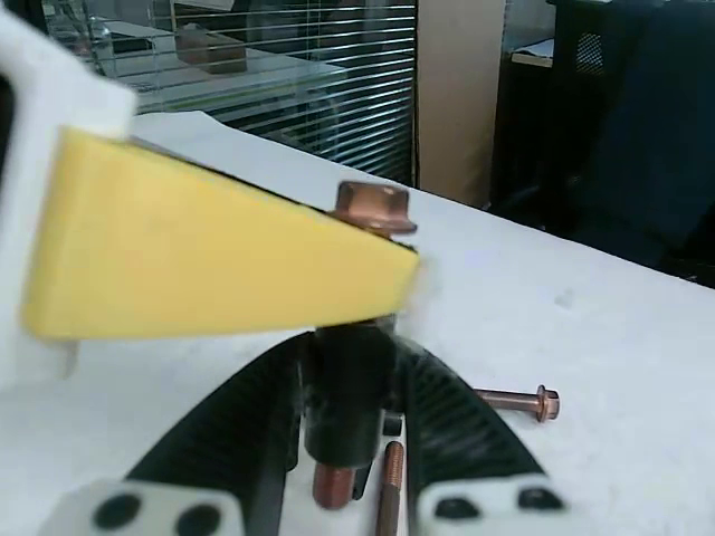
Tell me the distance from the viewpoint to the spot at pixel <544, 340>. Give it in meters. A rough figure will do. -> Roughly 0.30 m.
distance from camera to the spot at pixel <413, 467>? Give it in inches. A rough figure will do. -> Roughly 3 in.
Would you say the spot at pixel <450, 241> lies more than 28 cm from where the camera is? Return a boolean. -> True
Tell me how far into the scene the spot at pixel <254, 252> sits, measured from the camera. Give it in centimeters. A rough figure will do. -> Roughly 8 cm.
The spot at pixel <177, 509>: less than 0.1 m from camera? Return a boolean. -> True
